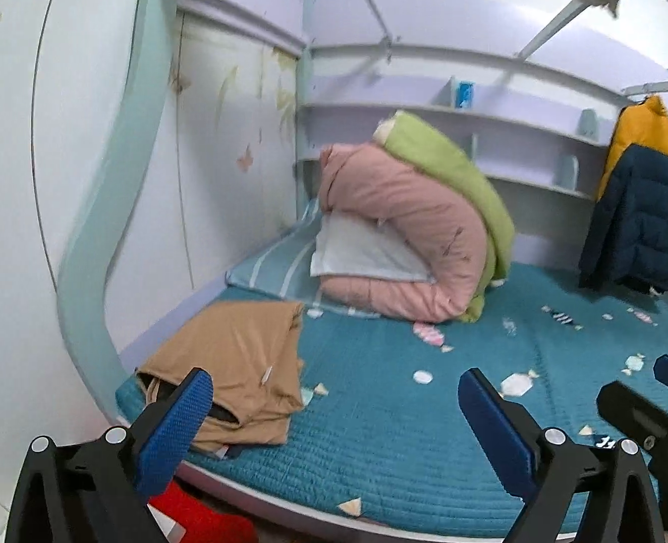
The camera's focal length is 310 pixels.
What distance separates the spot at pixel (90, 282) from the camera? In centimeters, please.
=> 44.4
For this image, determine the depth of the spot at pixel (376, 125). In centimeters, please.
=> 119.8
When you look at this photo, can you tell me which of the two, the spot at pixel (567, 390) or the spot at pixel (229, 441), is positioned farther away from the camera that took it?
=> spot at pixel (567, 390)
Distance of the spot at pixel (551, 342) from the lens? In centimeters, please.
=> 71.9
Is the spot at pixel (433, 409) less than 90 cm from the camera? True or false?
=> True.
I want to know how far the spot at pixel (567, 390) is from the spot at pixel (433, 278). In centimeters, please.
=> 47.6
Depth to the spot at pixel (433, 278), please. In centimeters, please.
=> 80.9
